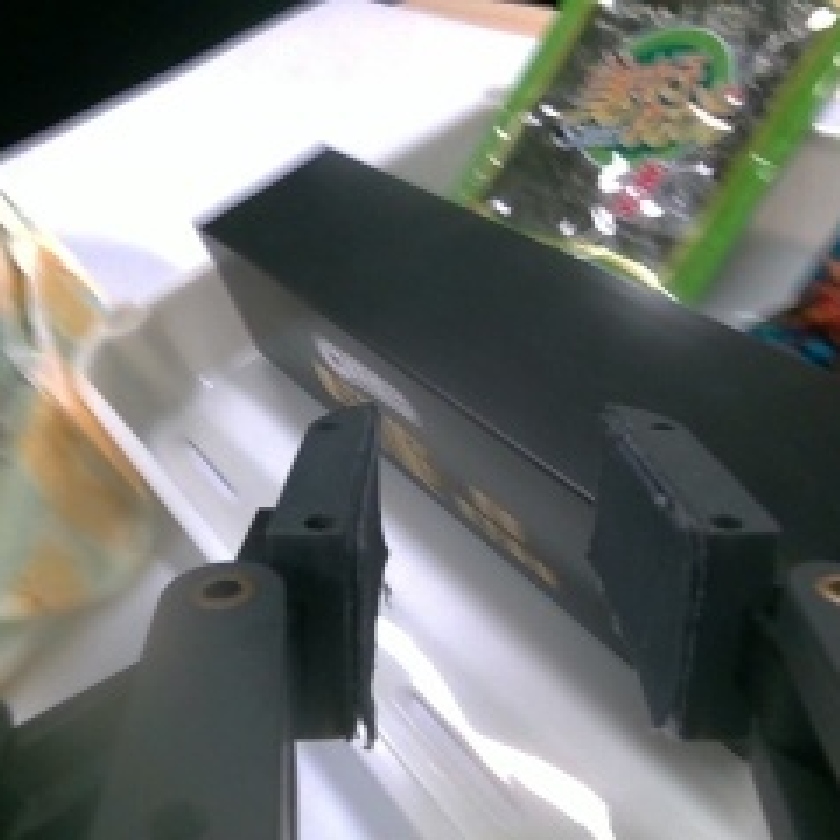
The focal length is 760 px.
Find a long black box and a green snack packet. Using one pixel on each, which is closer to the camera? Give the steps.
Long black box: at (414, 309), depth ≈ 17.2 cm
Green snack packet: at (666, 96), depth ≈ 23.0 cm
Compare the depths: 17.2 < 23.0
Answer: long black box
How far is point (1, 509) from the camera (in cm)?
19.0
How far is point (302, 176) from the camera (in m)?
0.225
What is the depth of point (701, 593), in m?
0.072
